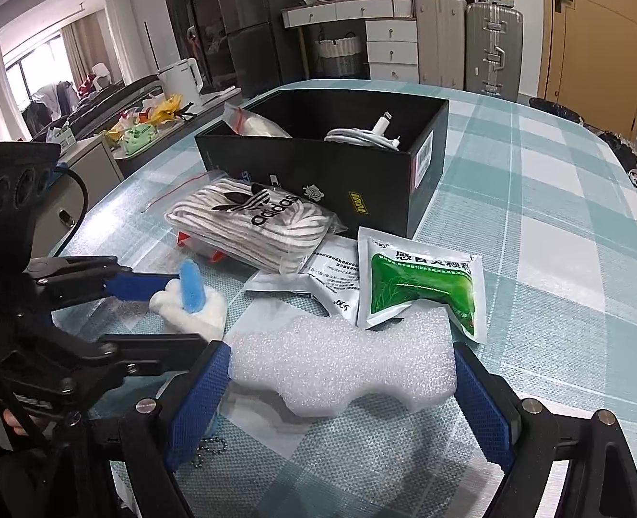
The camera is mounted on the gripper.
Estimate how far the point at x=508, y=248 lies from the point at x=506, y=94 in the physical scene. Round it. Roughly 1.79 m.
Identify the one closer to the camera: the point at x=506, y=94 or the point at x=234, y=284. The point at x=234, y=284.
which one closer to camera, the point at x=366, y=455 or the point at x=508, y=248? The point at x=366, y=455.
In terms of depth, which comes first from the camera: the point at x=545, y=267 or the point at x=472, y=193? The point at x=545, y=267.
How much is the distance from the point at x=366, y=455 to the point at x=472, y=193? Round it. Roughly 0.22 m.
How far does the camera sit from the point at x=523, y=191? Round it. Roughly 0.22 m.
